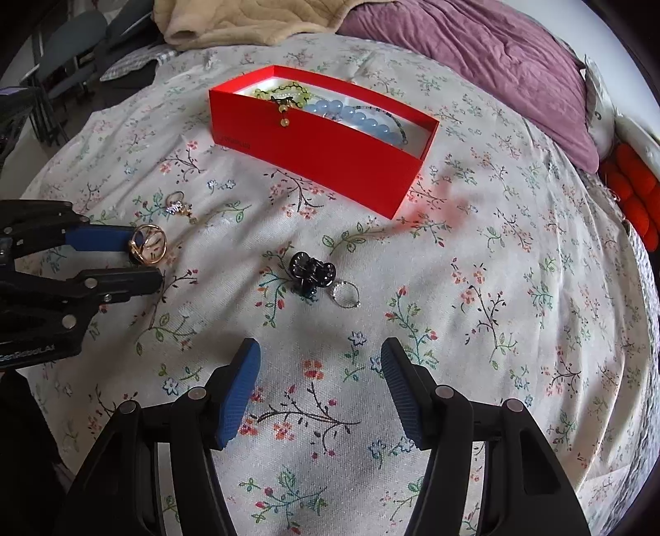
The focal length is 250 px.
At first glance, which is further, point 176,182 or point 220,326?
point 176,182

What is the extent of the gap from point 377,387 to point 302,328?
0.168 ft

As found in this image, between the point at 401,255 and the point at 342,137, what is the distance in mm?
87

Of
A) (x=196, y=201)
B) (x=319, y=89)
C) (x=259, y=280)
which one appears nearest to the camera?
(x=259, y=280)

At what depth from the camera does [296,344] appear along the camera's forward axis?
131 millimetres

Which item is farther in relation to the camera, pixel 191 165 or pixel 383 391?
pixel 191 165

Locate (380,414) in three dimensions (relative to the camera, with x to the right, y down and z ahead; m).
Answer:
(0.030, 0.070, 0.115)

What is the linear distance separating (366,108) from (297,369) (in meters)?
0.21

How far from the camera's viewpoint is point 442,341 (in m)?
0.14

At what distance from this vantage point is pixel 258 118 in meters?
0.16

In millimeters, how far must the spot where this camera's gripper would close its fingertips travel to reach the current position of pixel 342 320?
21

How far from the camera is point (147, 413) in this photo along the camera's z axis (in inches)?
2.46

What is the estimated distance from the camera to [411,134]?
179 millimetres

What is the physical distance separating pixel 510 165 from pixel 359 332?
323 mm

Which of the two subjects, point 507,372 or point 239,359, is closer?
point 239,359

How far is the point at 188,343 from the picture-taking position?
4.61 inches

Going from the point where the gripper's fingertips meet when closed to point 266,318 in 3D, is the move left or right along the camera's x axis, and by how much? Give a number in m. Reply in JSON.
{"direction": "left", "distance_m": 0.032}

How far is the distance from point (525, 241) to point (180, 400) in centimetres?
29.1

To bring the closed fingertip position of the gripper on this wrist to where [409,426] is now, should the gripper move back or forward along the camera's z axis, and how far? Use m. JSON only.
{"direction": "back", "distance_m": 0.057}

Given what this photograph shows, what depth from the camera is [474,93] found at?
0.30 metres

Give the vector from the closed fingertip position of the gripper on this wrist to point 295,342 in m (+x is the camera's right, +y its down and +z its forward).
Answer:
(-0.015, -0.003, 0.002)

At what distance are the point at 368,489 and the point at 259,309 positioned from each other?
4.52 inches

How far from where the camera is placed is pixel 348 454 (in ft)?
0.34

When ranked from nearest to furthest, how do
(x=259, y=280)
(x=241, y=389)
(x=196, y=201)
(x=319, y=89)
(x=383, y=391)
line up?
(x=241, y=389) → (x=383, y=391) → (x=259, y=280) → (x=196, y=201) → (x=319, y=89)

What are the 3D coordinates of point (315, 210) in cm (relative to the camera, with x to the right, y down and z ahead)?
(-0.5, -4.8, 17.4)

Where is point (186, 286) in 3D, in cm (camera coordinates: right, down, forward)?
(-7.9, 0.4, 13.2)

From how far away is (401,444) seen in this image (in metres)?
0.11
